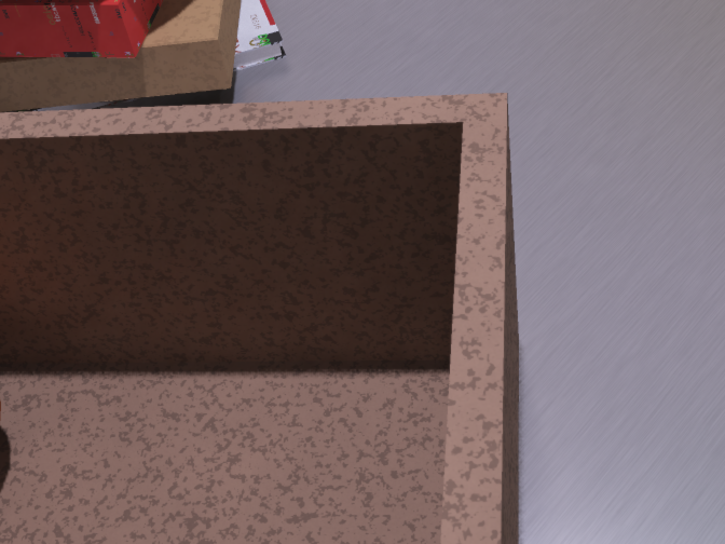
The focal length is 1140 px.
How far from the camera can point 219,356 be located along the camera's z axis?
0.44 m

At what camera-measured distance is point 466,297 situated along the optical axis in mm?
297

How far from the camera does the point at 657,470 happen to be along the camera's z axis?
0.39m

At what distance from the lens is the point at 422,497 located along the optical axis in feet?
1.29

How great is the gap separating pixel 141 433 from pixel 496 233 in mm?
181

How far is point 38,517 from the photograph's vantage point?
40.8cm

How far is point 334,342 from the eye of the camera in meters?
0.43

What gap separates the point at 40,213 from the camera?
15.45 inches

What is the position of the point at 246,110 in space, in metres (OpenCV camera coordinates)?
(-0.037, -0.051, 0.362)

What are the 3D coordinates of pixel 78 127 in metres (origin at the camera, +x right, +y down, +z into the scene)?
(-0.091, -0.046, 0.367)

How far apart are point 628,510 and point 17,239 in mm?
231

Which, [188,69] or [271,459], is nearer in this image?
[271,459]

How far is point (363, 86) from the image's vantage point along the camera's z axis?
0.56 metres

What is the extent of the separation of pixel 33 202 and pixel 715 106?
30.4 cm

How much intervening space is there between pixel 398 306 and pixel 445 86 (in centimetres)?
17.3

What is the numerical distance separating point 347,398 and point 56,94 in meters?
0.23

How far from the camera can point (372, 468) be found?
15.88 inches

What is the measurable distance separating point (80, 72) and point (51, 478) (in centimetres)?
21.2

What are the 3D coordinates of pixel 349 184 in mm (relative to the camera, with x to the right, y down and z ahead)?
(-4, -28, 368)
